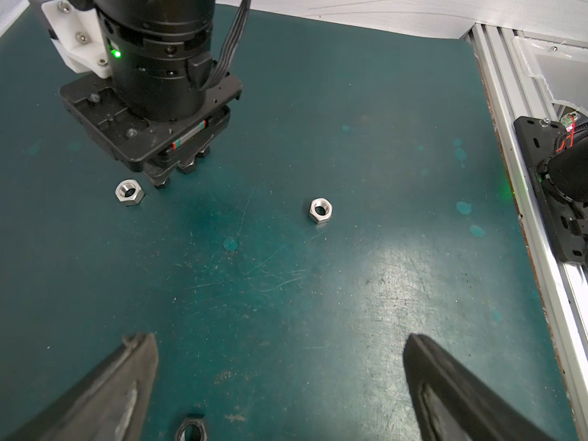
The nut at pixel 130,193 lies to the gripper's left.
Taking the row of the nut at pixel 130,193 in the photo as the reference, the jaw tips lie below it.
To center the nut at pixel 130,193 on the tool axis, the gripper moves 0.162 metres to the left and 0.036 metres down.
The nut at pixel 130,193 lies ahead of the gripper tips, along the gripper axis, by 0.198 metres.
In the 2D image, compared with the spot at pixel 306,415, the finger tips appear higher.
